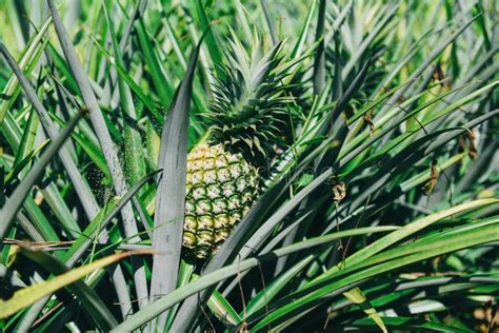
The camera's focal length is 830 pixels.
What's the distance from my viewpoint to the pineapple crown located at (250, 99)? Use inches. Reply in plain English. From the lens, the pineapple crown located at (250, 99) is about 45.2 inches away.
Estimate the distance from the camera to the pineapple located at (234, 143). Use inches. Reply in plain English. Looking through the camera, the pineapple located at (234, 143) is about 46.3 inches away.
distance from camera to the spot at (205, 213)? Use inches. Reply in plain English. Along the camera's viewing axis, the spot at (205, 213) is 45.1 inches out.
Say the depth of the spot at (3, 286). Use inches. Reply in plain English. The z-distance from the camera to the spot at (3, 286) is 41.9 inches.
